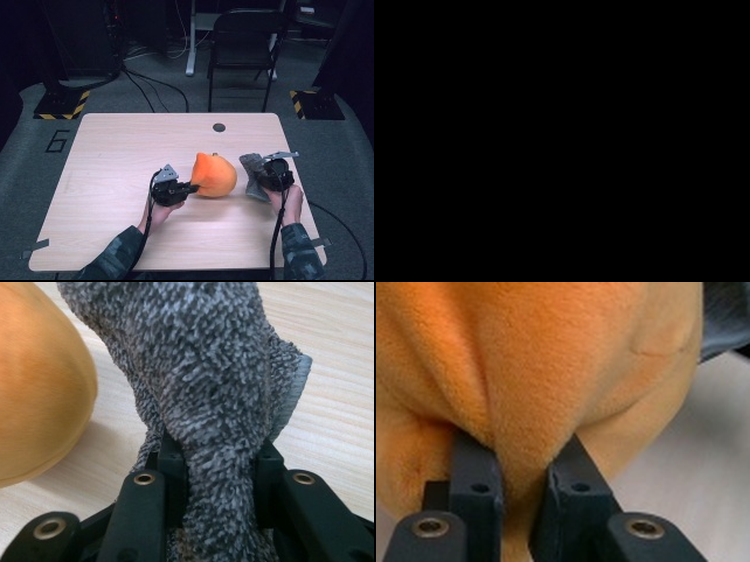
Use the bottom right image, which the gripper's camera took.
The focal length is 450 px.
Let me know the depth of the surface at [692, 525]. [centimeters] In camera coordinates, the surface at [692, 525] has a depth of 24.2 centimeters.
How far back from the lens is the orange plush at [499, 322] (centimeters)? Seen from the camera, the orange plush at [499, 322] lies at a depth of 7.8 centimeters.
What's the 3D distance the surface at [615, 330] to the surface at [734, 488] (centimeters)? The straight-line distance between the surface at [615, 330] and the surface at [734, 488] is 22.2 centimeters.
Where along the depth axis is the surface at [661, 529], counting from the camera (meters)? Along the camera's viewing axis, the surface at [661, 529] is 0.074 meters out.
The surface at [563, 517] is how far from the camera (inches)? In this image, the depth of the surface at [563, 517] is roughly 3.1 inches.
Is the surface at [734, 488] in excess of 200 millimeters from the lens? Yep.
